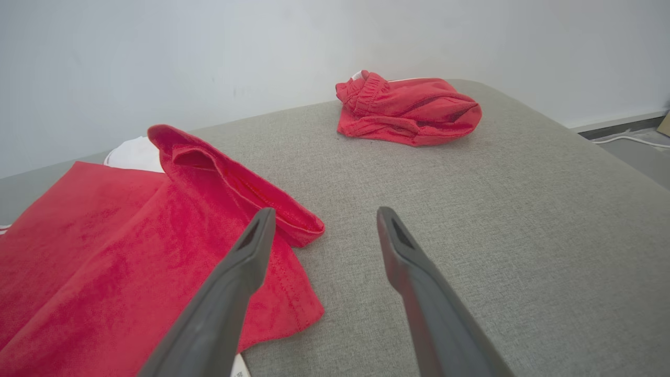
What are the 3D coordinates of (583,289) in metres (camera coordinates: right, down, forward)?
(0.145, 0.060, 0.143)

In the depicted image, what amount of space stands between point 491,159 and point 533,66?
51.2cm

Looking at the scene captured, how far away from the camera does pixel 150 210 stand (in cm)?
20.3

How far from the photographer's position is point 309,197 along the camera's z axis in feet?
0.74

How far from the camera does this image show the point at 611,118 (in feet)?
2.26

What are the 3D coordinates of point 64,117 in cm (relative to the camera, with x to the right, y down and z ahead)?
(-54.4, -14.0, 49.1)

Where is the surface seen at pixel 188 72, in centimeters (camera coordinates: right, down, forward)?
(-27.8, -21.7, 48.2)

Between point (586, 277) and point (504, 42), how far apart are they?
1.841ft

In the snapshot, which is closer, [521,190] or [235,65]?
[521,190]

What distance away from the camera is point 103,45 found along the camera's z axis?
43.3 cm

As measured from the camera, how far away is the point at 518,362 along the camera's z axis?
12.3cm

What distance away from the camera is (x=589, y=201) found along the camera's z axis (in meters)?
0.19

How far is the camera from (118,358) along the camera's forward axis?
142 millimetres

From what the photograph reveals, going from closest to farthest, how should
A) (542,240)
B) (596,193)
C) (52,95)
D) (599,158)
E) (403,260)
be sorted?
(403,260) → (542,240) → (596,193) → (599,158) → (52,95)

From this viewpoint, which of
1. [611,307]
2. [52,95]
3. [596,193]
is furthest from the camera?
[52,95]

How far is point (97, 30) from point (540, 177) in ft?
2.21

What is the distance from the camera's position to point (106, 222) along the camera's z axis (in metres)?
0.21

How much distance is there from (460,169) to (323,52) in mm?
385

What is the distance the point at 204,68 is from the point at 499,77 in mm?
628

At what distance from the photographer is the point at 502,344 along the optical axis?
13.0 centimetres

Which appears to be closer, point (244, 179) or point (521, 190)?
point (244, 179)

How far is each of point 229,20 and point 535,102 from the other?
0.71 meters

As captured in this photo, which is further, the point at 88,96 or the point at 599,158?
the point at 88,96
